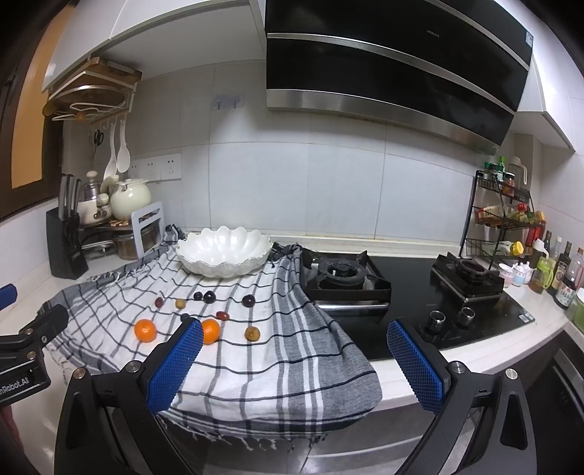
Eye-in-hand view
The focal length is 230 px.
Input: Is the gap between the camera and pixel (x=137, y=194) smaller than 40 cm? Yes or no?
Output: no
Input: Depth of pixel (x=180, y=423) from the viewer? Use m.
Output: 0.261 m
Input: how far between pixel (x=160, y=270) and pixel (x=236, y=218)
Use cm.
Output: 31.6 cm
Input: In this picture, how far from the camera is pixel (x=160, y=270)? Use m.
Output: 0.569 m
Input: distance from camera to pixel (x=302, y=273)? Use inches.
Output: 20.6 in
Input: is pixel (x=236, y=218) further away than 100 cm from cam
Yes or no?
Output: no
